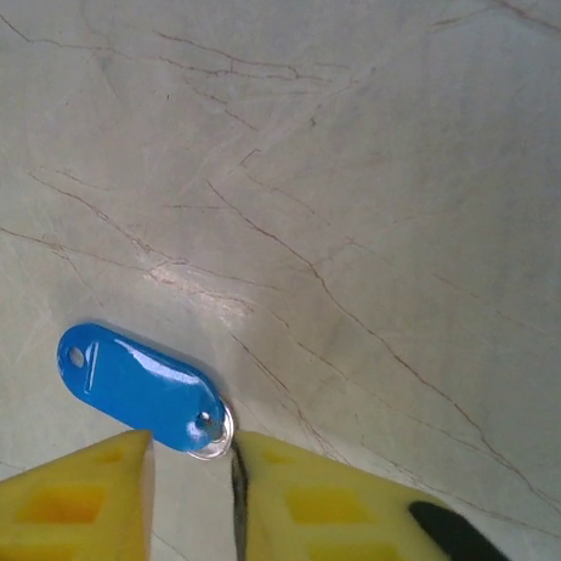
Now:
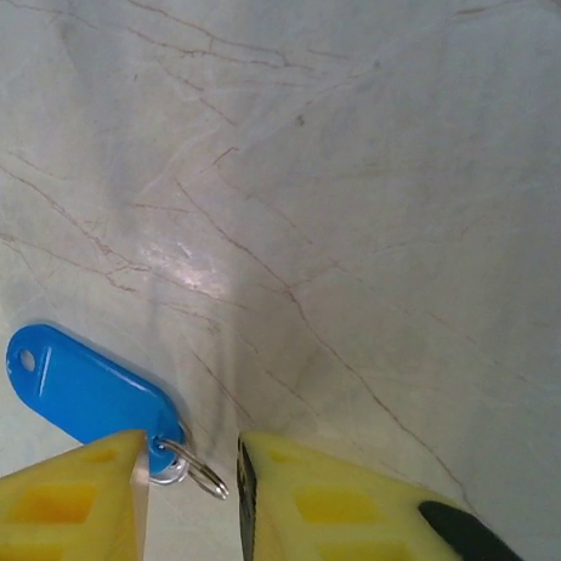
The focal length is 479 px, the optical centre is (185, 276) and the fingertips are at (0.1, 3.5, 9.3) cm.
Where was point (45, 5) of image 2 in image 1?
[86, 43]
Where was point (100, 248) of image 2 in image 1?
[141, 247]
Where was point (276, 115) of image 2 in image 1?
[291, 119]
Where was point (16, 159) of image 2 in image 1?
[62, 176]
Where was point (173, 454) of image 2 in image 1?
[217, 429]
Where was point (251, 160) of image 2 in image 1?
[273, 159]
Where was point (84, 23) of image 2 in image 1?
[121, 56]
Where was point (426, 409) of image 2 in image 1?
[442, 362]
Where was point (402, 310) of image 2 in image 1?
[412, 275]
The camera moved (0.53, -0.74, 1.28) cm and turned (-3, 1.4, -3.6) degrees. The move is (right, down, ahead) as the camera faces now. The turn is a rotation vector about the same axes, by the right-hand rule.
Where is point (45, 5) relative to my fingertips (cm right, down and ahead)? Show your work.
In image 1: (86, 43)
Lens distortion: small
With the camera's turn undone = (86, 43) rotated by (3, -1.4, 3.6) degrees = (87, 3)
Shift in x = 87 - 45 = 42 px
Pixels from centre = 87 - 185 = -98 px
Depth = (focal length * move right - pixels from centre * move ahead) / shift = (479 * 0.53 - (-98) * 1.28) / 42 = (253.87 - (-125.44)) / 42 = 379.31 / 42 = 9.0 cm
Right of the camera = (x - centre x) * depth / focal length = (45 - 185) * 9.0 / 479 = -2.6 cm
Down from the camera = (y - centre y) * depth / focal length = (5 - 276) * 9.0 / 479 = -5.1 cm
Offset = (right, down, depth) - fingertips = (-2.6, -5.1, 9.0) - (0.1, 3.5, 9.3) = (-2.7, -8.6, -0.3) cm
Would closing now pinch that exact spot? no
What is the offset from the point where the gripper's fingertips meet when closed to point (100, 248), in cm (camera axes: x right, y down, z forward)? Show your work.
In image 1: (141, 247)
Lens distortion: small
With the camera's turn undone = (141, 247) rotated by (3, -1.4, 3.6) degrees = (132, 219)
Shift in x = 132 - 100 = 32 px
Pixels from centre = 132 - 185 = -53 px
Depth = (focal length * move right - pixels from centre * move ahead) / shift = (479 * 0.53 - (-53) * 1.28) / 32 = (253.87 - (-67.84)) / 32 = 321.71 / 32 = 10.1 cm
Right of the camera = (x - centre x) * depth / focal length = (100 - 185) * 10.1 / 479 = -1.8 cm
Down from the camera = (y - centre y) * depth / focal length = (248 - 276) * 10.1 / 479 = -0.6 cm
Offset = (right, down, depth) - fingertips = (-1.8, -0.6, 10.1) - (0.1, 3.5, 9.3) = (-1.9, -4.1, 0.8) cm
Would closing now pinch that exact spot? no
